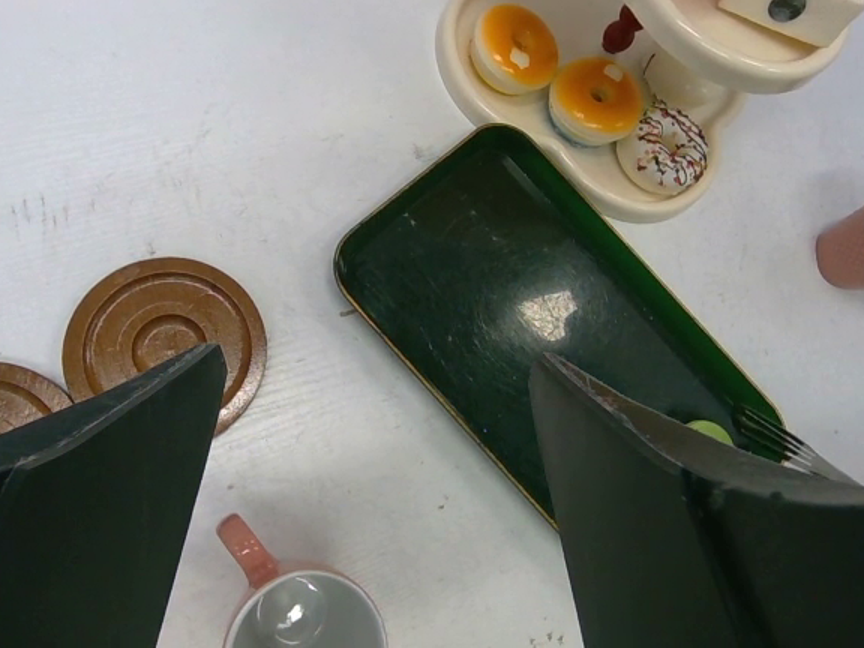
If the gripper were directly over the pink cup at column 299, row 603 but should be over the white sprinkled donut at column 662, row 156, which way should it shift to correct the error, left or right?
Right
Should the operator aim the camera further left or right to push the pink cup out of the frame sooner?
Right
If the items were numbered upward starting from the bottom of the picture, which of the white sprinkled donut or the pink cup gets the larger number?
The white sprinkled donut
I want to add a text label beside the white sprinkled donut on its side facing the gripper. Should it go to the left or right of the white sprinkled donut?
Left
